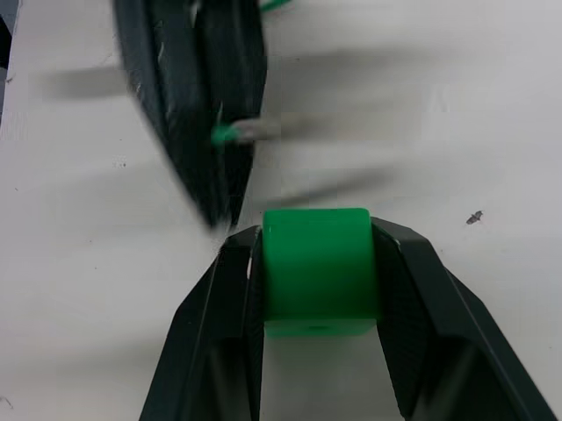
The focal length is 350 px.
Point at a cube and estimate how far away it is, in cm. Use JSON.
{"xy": [318, 268], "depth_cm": 7.9}
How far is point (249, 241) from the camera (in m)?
0.079
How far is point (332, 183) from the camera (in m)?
0.122
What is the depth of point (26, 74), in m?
0.134
